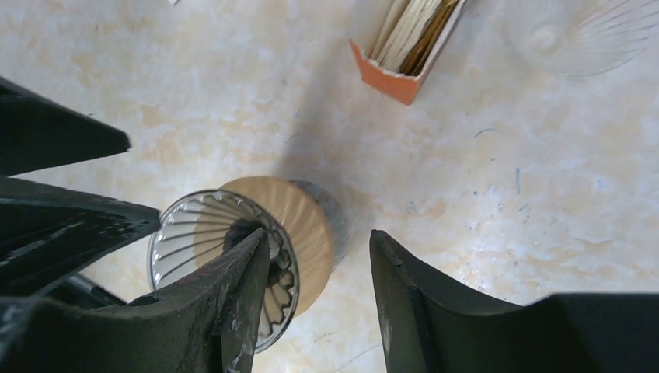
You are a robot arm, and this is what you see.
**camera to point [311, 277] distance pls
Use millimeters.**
About 256 millimeters.

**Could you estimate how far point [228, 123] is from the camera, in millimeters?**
About 382 millimeters.

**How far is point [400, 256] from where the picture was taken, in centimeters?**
About 10.9 centimeters.

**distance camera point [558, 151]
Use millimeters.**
About 302 millimeters.

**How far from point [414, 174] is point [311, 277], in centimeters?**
About 15.0 centimeters.

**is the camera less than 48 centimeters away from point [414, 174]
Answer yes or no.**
Yes.

